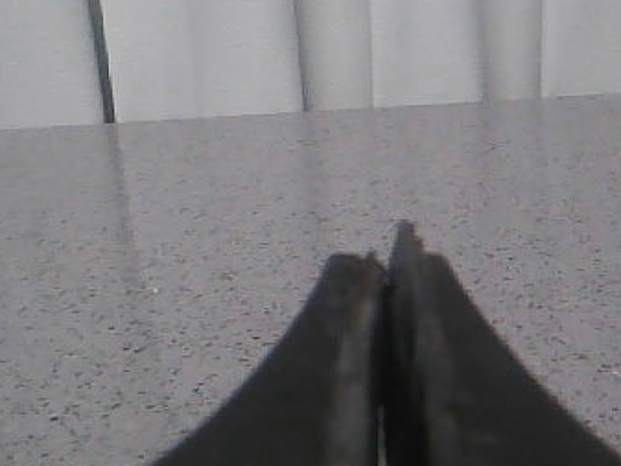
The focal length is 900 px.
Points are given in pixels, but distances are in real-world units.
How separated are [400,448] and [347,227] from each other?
38.8 centimetres

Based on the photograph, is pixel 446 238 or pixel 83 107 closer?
pixel 446 238

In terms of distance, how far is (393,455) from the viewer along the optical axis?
0.10 m

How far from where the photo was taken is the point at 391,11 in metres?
0.69

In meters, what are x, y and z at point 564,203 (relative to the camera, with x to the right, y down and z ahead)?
(0.138, -0.015, 0.485)

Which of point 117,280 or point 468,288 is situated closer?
point 468,288

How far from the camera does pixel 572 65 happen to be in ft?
2.27

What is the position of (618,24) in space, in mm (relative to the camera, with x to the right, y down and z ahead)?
(240, -161, 678)

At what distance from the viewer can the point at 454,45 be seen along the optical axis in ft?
2.28

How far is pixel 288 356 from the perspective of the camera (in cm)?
9.4

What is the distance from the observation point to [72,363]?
37.9 cm

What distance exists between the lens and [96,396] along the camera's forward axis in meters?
0.35

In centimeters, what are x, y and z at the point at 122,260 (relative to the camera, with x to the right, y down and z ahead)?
(-9.5, 1.3, 47.5)

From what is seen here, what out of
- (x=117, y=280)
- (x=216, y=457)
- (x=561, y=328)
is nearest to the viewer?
(x=216, y=457)

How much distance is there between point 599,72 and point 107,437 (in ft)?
1.67

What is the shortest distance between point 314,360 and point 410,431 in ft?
0.04

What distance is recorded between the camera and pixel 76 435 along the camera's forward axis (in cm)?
33.1

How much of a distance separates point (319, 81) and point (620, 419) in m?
0.48

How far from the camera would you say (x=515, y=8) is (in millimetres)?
692

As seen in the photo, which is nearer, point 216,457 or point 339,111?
point 216,457

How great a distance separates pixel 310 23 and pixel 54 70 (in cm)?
20.8

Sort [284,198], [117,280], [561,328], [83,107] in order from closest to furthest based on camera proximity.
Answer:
1. [561,328]
2. [117,280]
3. [284,198]
4. [83,107]

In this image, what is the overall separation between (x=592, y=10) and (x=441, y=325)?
638 mm
